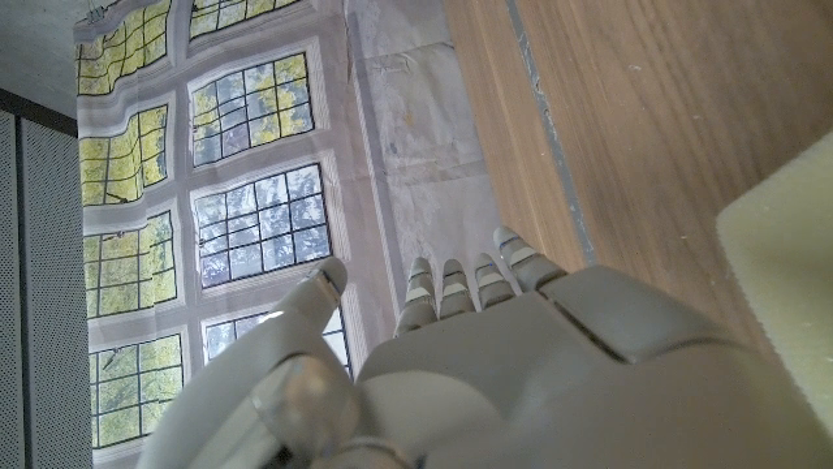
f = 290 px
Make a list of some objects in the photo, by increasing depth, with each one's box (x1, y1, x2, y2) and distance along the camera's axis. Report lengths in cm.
- window print fabric backdrop: [204, 309, 353, 377]; 53.0 cm
- window print fabric backdrop: [194, 164, 332, 288]; 53.7 cm
- window print fabric backdrop: [90, 335, 184, 448]; 57.6 cm
- window print fabric backdrop: [193, 53, 315, 167]; 57.8 cm
- window print fabric backdrop: [83, 212, 177, 318]; 62.2 cm
- window print fabric backdrop: [79, 106, 168, 206]; 67.5 cm
- window print fabric backdrop: [75, 0, 171, 95]; 69.4 cm

